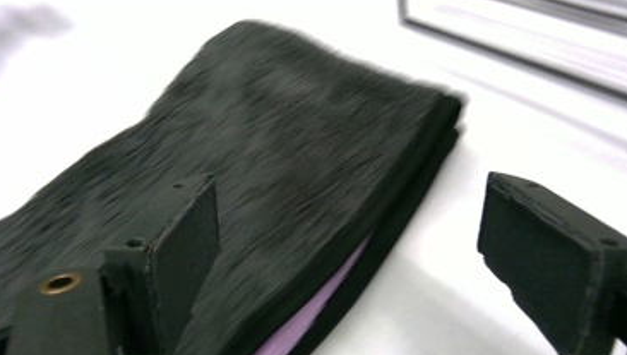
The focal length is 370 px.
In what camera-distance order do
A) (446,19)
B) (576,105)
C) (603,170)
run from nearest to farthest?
(603,170) < (576,105) < (446,19)

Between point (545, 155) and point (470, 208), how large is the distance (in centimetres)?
4.5

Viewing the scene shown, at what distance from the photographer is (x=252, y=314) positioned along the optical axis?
13.3cm

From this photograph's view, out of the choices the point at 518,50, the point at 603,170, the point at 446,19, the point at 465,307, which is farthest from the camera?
the point at 446,19

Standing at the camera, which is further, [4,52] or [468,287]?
[4,52]

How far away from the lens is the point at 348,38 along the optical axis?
0.237m

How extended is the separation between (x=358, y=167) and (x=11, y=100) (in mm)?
259

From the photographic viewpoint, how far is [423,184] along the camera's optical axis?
16.1cm

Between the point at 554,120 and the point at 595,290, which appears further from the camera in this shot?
the point at 554,120

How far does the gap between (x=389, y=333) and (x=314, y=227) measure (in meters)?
0.047

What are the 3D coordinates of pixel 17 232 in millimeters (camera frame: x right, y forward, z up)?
(-142, 180, -26)

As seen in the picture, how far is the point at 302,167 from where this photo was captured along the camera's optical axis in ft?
0.551

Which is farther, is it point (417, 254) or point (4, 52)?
point (4, 52)

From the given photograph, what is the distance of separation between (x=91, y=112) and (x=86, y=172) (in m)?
0.063

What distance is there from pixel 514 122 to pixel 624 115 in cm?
4.7

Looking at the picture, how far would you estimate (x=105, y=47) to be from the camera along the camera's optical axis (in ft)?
0.931

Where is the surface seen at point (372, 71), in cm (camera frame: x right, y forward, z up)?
(3.1, 19.5, 5.6)

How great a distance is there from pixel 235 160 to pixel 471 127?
0.379ft

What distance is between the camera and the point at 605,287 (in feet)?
0.212

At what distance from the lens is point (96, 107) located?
0.788 ft

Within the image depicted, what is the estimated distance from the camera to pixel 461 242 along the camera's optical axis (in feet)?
0.482

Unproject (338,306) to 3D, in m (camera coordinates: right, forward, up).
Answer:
(0.009, 0.139, -0.048)

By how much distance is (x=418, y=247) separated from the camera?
0.488 feet
